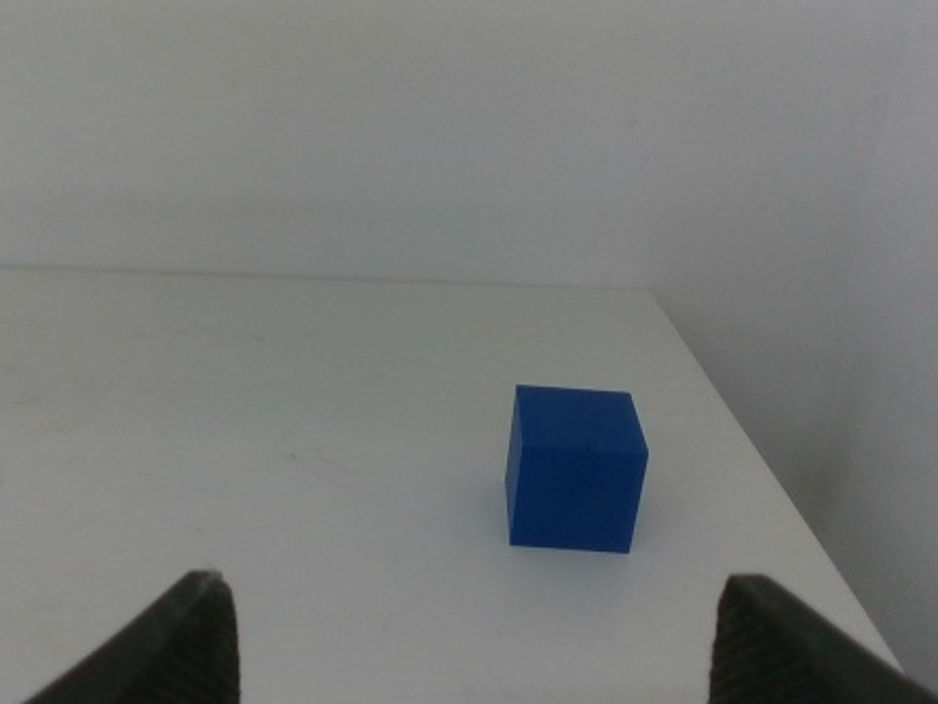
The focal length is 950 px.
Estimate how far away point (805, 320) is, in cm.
67.7
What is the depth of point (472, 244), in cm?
63.8
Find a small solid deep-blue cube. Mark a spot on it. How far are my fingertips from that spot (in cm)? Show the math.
Where the fingertips would meet: at (476, 643), depth ≈ 11.9 cm
Small solid deep-blue cube: at (579, 445), depth ≈ 36.9 cm
Ahead = object depth - fingertip depth = 36.9 - 11.9 = 25.0 cm
Right of the fingertips ≈ 5.6 cm
Down from the fingertips ≈ -0.9 cm
Total distance = √(ahead² + right² + down²) = √(25.0² + 5.6² + (-0.9)²) = 25.6 cm
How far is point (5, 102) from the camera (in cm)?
58.3
